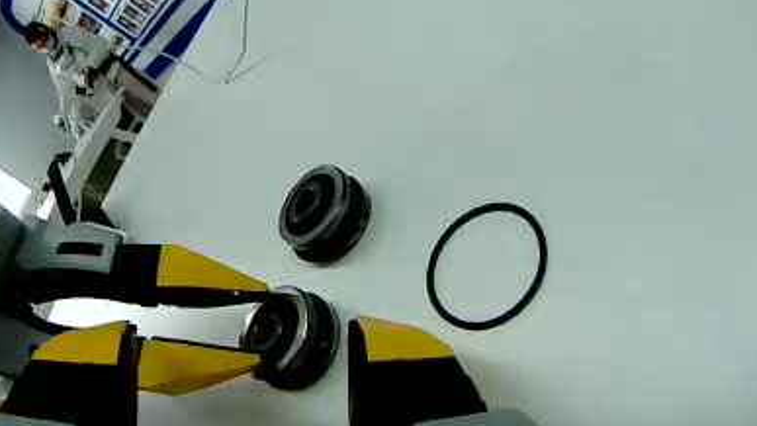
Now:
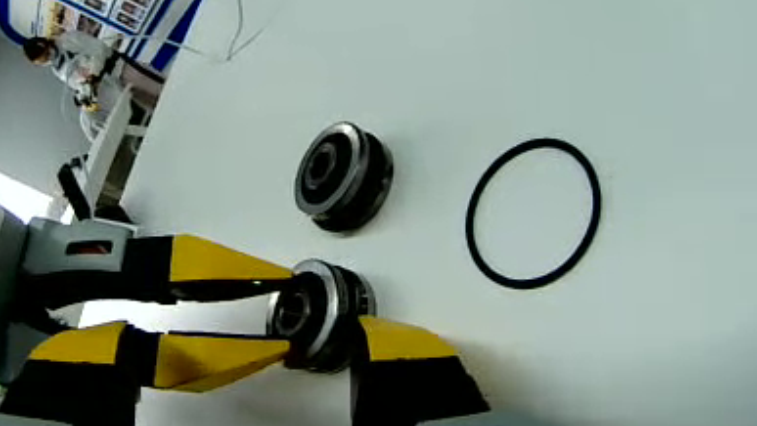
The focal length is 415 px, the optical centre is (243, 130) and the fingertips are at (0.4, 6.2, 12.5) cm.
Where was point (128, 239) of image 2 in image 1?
[118, 244]
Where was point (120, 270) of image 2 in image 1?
[108, 272]
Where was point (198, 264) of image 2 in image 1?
[183, 274]
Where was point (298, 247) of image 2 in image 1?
[276, 272]
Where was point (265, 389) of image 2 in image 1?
[232, 399]
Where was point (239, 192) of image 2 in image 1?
[223, 211]
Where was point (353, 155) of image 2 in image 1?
[335, 196]
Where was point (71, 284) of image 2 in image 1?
[59, 281]
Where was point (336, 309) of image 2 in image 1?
[305, 331]
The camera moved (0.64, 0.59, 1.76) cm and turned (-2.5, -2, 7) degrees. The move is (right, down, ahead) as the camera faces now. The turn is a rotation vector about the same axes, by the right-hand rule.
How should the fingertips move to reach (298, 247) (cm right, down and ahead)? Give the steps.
Same point in image 1: (276, 272)
Lens distortion: small
Corrected for the turn = (276, 272) rotated by (2.5, 2, -7) degrees = (306, 247)
Shift in x = 306 − 298 = 8 px, too small to triangulate
Estimated depth ≈ 19.1 cm
Right of the camera ≈ 2.6 cm
Down from the camera ≈ 5.6 cm
From the fingertips = (right, down, depth) − fingertips = (2.6, 5.6, 19.1) − (0.4, 6.2, 12.5) = (2.2, -0.6, 6.6) cm
If I closed now, would that point be between the fingertips? no
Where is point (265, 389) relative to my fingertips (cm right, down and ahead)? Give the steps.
Same point in image 1: (232, 399)
Lens distortion: too large to triangulate
Estimated depth ≈ 15.8 cm
Right of the camera ≈ 1.0 cm
Down from the camera ≈ 11.5 cm
From the fingertips = (right, down, depth) − fingertips = (1.0, 11.5, 15.8) − (0.4, 6.2, 12.5) = (0.6, 5.3, 3.3) cm
If I closed now, would that point be between the fingertips? no
